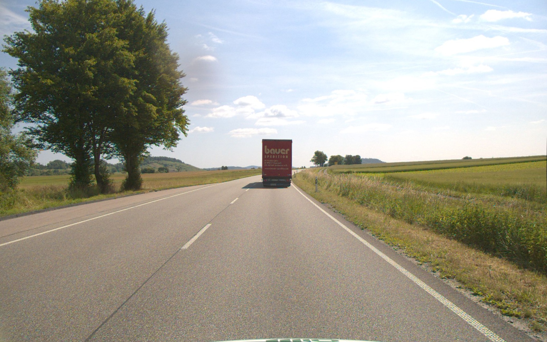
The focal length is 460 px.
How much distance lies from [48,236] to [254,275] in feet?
21.4

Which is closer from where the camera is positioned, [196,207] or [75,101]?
[196,207]

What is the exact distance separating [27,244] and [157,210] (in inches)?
309

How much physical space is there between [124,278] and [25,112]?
80.3 feet

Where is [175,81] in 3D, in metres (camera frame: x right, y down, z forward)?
(-7.98, -6.44, 35.99)

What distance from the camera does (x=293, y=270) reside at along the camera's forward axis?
23.1 feet

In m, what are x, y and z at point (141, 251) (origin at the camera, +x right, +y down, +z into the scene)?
(-2.58, 1.49, 8.70)

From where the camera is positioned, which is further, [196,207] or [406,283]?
[196,207]

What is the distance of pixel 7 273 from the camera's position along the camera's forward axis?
22.6 ft

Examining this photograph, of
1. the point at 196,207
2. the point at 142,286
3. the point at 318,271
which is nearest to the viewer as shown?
the point at 142,286

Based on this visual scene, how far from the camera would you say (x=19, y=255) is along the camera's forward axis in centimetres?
834

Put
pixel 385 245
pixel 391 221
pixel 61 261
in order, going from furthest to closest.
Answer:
pixel 391 221 > pixel 385 245 > pixel 61 261

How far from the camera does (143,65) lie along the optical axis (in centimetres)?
3118

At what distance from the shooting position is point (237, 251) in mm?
8663

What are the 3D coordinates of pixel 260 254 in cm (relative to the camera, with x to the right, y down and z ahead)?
(-32, 151, 841)

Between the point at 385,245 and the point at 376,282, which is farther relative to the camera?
the point at 385,245

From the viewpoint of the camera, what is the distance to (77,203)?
2119cm

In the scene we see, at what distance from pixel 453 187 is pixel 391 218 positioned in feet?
56.5

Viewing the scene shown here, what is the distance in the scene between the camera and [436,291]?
590 centimetres

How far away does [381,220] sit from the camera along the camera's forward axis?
46.3 feet

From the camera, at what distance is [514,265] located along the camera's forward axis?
776cm

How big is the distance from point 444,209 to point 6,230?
1175cm

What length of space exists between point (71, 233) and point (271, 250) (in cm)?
550
